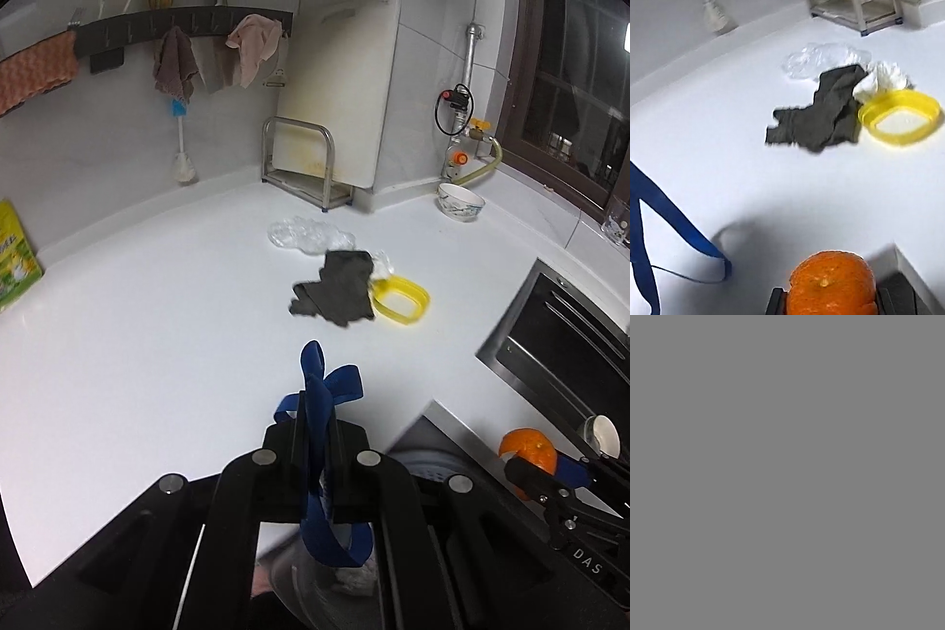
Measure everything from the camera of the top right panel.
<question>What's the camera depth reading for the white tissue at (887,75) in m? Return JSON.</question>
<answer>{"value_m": 0.365}</answer>
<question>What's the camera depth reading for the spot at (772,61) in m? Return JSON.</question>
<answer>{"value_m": 0.574}</answer>
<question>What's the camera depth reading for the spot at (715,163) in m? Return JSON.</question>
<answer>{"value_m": 0.391}</answer>
